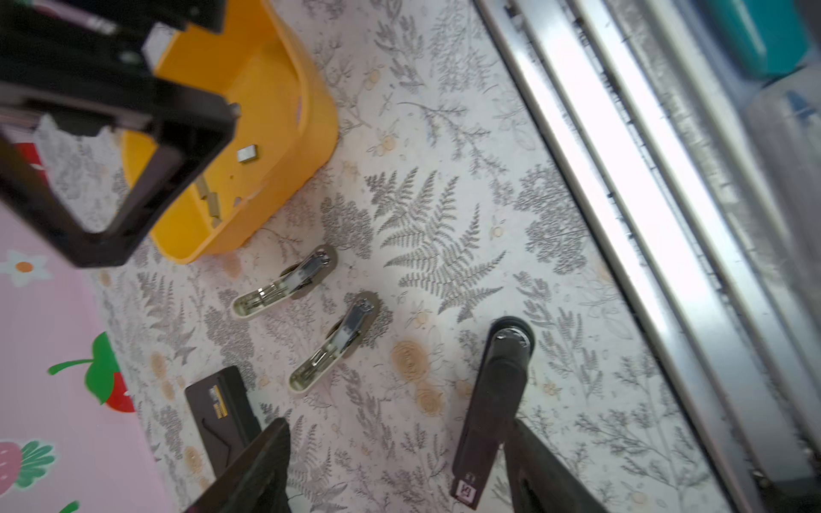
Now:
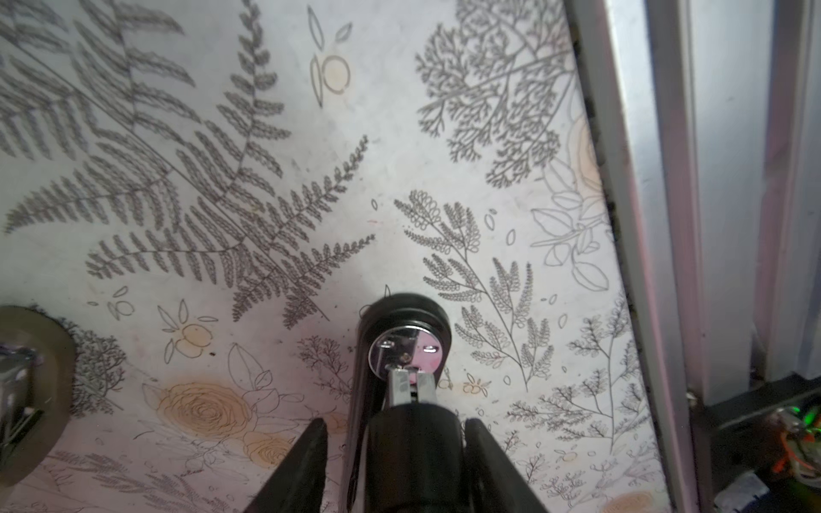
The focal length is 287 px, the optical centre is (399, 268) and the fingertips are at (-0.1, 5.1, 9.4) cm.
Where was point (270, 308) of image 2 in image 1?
[453, 311]
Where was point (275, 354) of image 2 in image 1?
[448, 335]
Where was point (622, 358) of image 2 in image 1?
[660, 397]
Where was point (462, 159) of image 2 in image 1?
[543, 261]
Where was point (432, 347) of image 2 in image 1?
[522, 340]
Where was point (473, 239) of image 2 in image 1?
[548, 295]
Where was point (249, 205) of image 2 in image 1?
[458, 268]
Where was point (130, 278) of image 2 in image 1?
[409, 288]
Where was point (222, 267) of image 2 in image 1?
[441, 290]
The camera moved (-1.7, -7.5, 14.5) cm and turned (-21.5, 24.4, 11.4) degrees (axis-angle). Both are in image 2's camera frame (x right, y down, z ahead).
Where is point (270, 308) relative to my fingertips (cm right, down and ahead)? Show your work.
In image 1: (453, 311)
Lens distortion: small
With the camera's turn undone = (453, 311) rotated by (21.5, -24.4, -11.4) degrees = (324, 202)
Shift in y = 202 − 308 = -106 px
Pixels from centre = 202 − 268 = -66 px
Depth = (focal length × move down − pixels from centre × move ahead) / shift = (287 × (-7.5) − (-66) × 14.5) / (-106) = (-2152.5 − (-957)) / (-106) = -1195.5 / (-106) = 11.3 cm
Right of the camera = (x − centre x) × depth / focal length = (270 − 399) × 11.3 / 287 = -5.1 cm
Down from the camera = (y − centre y) × depth / focal length = (308 − 268) × 11.3 / 287 = 1.6 cm
Offset = (right, down, depth) − fingertips = (-5.1, 1.6, 11.3) − (-0.1, 5.1, 9.4) = (-5.0, -3.5, 1.9) cm
Between the fingers? no
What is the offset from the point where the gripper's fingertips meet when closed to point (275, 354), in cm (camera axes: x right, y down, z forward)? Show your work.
In image 1: (448, 335)
Lens distortion: small
With the camera's turn undone = (448, 335) rotated by (21.5, -24.4, -11.4) degrees = (325, 227)
Shift in y = 227 − 354 = -127 px
Pixels from centre = 227 − 268 = -41 px
Depth = (focal length × move down − pixels from centre × move ahead) / shift = (287 × (-7.5) − (-41) × 14.5) / (-127) = (-2152.5 − (-594.5)) / (-127) = -1558 / (-127) = 12.3 cm
Right of the camera ≈ -5.3 cm
Down from the camera ≈ 3.4 cm
Offset = (right, down, depth) − fingertips = (-5.3, 3.4, 12.3) − (-0.1, 5.1, 9.4) = (-5.2, -1.7, 2.9) cm
Between the fingers? no
